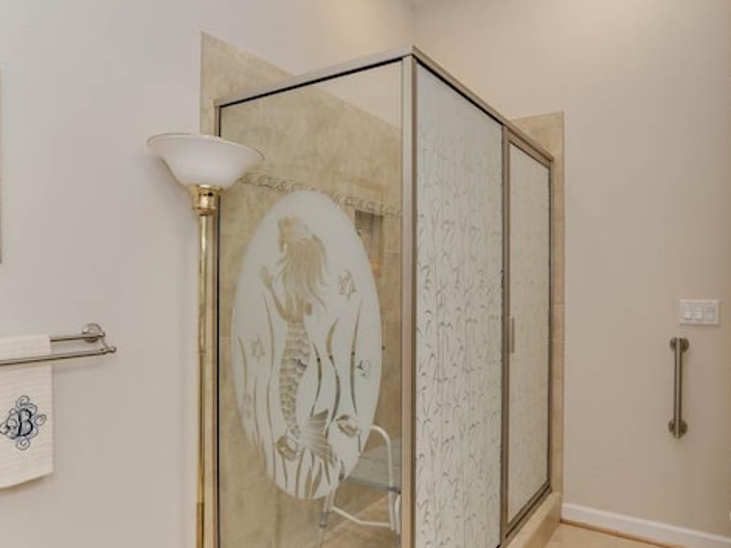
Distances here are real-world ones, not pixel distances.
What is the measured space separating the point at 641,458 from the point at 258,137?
2328mm

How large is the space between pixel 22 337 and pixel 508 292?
1.73 m

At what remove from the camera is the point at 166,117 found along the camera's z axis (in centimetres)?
172

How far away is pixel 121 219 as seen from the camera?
1592 millimetres

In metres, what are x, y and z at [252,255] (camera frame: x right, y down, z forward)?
(-0.40, -0.07, 1.82)

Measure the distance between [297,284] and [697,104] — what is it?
6.80 feet

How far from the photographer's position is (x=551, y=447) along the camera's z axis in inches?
107

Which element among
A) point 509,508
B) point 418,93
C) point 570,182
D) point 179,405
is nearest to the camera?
point 418,93

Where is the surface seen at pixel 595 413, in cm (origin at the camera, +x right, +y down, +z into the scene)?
(118, 71, 263)

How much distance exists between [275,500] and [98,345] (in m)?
0.80

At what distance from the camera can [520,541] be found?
221cm

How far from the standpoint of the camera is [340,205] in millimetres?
1639

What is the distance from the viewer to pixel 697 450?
240cm

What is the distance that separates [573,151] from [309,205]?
1658 millimetres

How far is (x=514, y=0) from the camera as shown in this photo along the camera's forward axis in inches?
112

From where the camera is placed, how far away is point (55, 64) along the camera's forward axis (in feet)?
4.70

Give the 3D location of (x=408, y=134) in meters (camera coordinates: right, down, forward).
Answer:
(0.13, -0.41, 1.50)

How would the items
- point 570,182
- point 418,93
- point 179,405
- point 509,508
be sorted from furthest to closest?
point 570,182
point 509,508
point 179,405
point 418,93

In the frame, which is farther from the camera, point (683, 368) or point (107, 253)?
point (683, 368)

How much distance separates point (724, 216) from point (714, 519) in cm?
139

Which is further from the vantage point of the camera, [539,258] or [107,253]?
[539,258]

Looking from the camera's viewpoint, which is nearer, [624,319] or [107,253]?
[107,253]

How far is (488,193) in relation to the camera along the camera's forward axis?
2.01 meters
